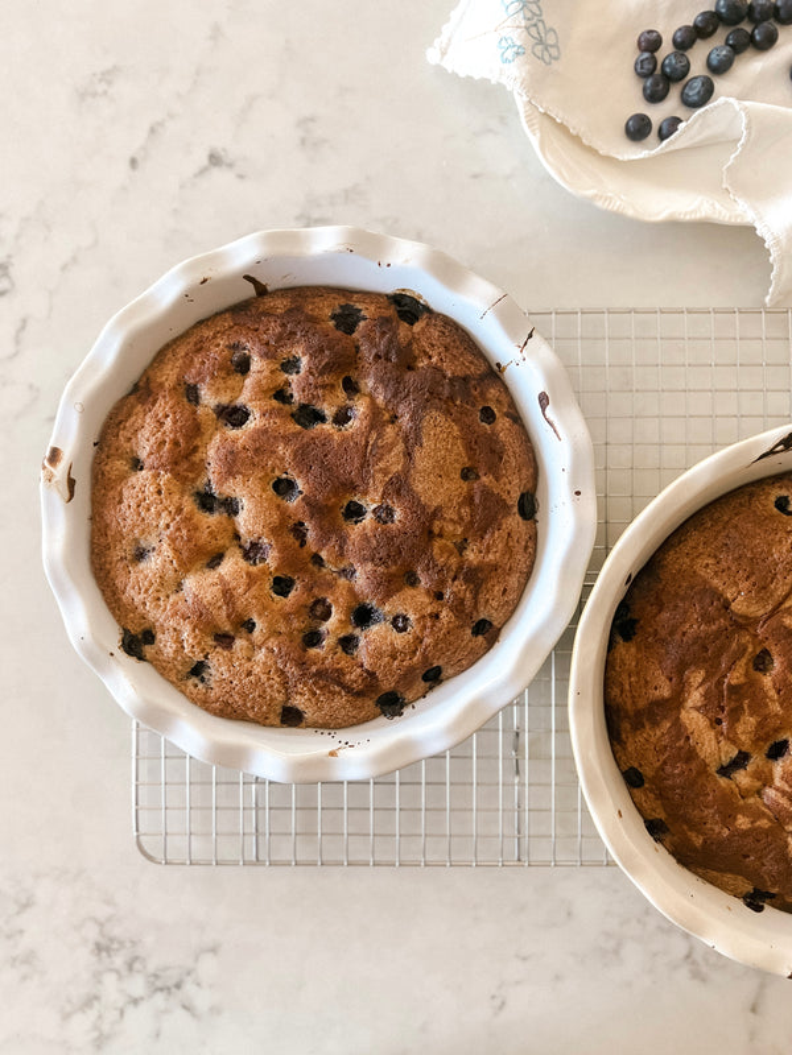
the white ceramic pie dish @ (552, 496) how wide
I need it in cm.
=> Probably around 26.5 cm.
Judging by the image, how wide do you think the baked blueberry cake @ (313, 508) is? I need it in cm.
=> Roughly 21.9 cm.
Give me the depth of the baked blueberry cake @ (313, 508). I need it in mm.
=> I'd estimate 688 mm.
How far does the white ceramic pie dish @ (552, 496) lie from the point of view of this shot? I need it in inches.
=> Around 27.7 in.
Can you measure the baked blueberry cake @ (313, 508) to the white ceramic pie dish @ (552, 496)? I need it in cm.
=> My estimate is 11.6 cm.
